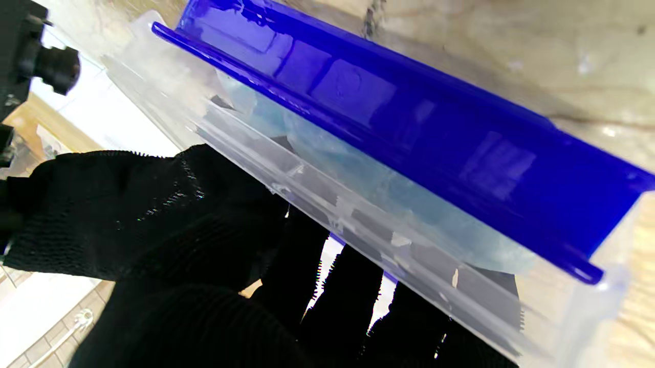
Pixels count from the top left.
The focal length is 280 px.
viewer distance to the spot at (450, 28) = 8 centimeters
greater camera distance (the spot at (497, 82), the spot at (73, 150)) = the spot at (73, 150)
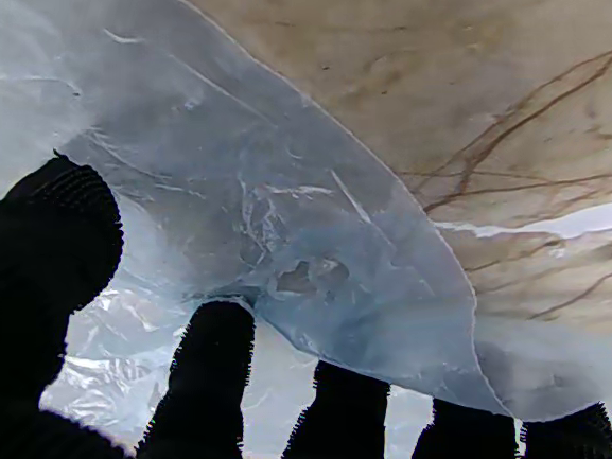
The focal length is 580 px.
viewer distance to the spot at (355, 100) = 10 centimeters
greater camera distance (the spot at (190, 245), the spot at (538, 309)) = the spot at (538, 309)
